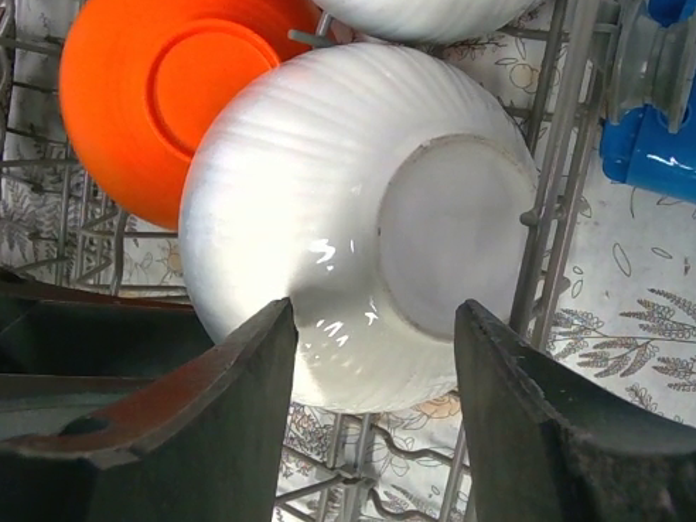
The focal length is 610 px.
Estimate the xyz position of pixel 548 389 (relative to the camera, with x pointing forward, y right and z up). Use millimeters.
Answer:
(88, 29, -19)

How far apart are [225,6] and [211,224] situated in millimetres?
83

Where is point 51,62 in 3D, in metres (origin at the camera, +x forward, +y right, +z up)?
(0.363, -0.174, 0.117)

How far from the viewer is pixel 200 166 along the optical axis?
6.73 inches

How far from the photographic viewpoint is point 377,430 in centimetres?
27.4

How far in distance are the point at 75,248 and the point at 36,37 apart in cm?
12.8

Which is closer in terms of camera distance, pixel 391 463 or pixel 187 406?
pixel 187 406

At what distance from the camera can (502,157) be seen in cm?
15.9

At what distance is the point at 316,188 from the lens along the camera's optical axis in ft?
0.504

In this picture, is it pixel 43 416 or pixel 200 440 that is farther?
pixel 43 416

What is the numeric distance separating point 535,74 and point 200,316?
150mm

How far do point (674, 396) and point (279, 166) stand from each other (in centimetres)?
16.4

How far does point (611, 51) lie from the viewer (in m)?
0.136

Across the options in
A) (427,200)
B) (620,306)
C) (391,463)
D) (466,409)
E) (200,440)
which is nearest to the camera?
(200,440)

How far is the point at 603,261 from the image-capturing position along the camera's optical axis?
22.2 centimetres

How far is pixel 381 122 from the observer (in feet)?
0.509

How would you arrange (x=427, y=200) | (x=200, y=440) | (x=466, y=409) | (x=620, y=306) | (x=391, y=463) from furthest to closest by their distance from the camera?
(x=391, y=463), (x=620, y=306), (x=427, y=200), (x=466, y=409), (x=200, y=440)

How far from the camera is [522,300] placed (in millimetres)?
146

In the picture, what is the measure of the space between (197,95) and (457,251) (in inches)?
3.91

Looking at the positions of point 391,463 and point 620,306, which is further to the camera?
point 391,463

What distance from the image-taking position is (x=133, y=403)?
0.087 m

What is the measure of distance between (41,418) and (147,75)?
107mm

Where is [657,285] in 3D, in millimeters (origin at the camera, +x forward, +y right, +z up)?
(214, 111, -9)
